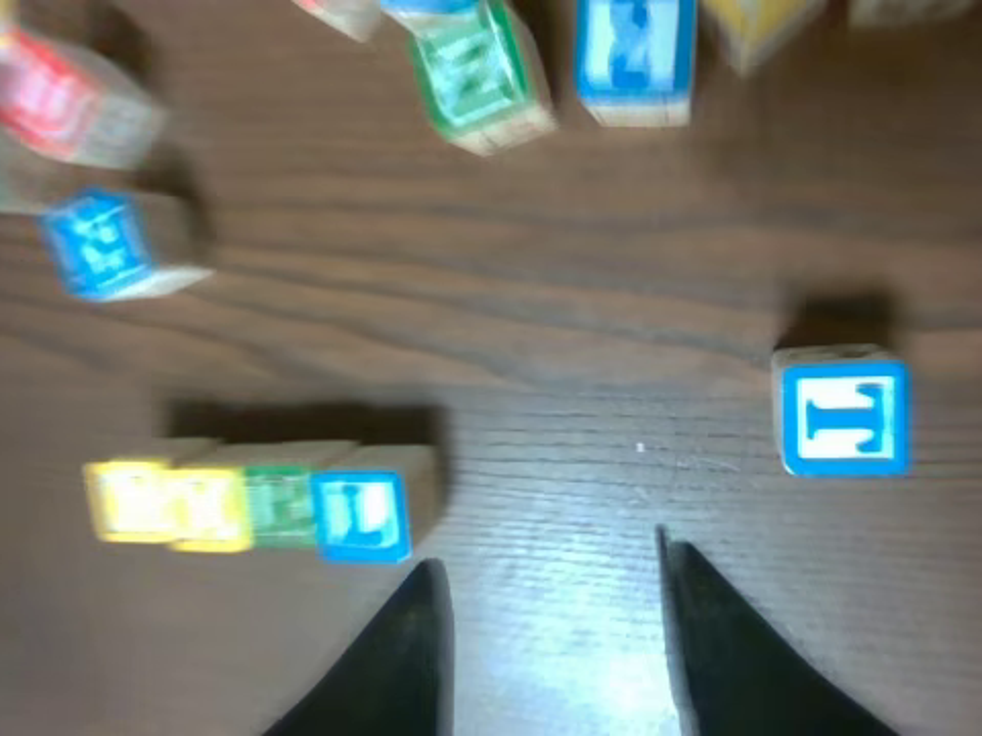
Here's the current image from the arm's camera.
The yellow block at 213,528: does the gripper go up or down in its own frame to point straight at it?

Down.

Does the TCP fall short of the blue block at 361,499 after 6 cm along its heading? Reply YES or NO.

YES.

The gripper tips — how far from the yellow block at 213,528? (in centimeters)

17.7 cm.

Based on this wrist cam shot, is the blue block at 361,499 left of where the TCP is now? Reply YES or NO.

YES.

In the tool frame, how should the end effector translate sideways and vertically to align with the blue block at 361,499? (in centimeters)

5.7 cm left, 5.6 cm down.

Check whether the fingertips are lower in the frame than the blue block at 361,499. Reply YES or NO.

YES.

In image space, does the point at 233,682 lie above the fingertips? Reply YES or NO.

NO.

